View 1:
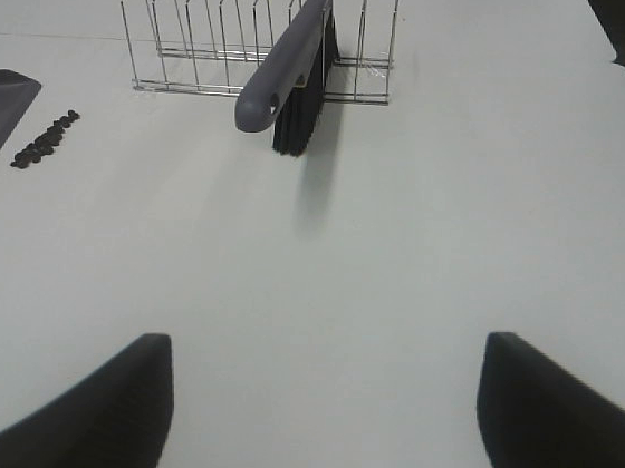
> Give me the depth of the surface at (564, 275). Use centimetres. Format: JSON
{"result_cm": 45.5}
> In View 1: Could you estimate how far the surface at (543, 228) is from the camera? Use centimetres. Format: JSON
{"result_cm": 49.2}
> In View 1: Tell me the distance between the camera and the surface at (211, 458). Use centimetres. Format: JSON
{"result_cm": 35.7}
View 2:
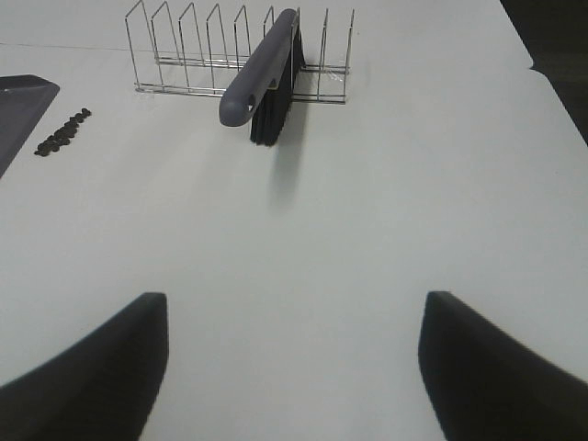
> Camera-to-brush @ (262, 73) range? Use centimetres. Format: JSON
{"result_cm": 45.9}
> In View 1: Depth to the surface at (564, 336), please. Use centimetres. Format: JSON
{"result_cm": 41.3}
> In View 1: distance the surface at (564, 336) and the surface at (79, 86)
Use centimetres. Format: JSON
{"result_cm": 57.7}
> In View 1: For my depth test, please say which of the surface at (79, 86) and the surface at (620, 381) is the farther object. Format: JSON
{"result": "surface at (79, 86)"}
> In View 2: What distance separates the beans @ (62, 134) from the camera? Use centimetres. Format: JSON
{"result_cm": 57.6}
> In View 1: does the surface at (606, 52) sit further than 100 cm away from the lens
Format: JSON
{"result": false}
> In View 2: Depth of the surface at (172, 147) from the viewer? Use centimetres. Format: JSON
{"result_cm": 56.5}
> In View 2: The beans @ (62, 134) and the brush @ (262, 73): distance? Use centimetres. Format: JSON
{"result_cm": 28.5}
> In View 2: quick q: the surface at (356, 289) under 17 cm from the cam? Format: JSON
{"result": false}
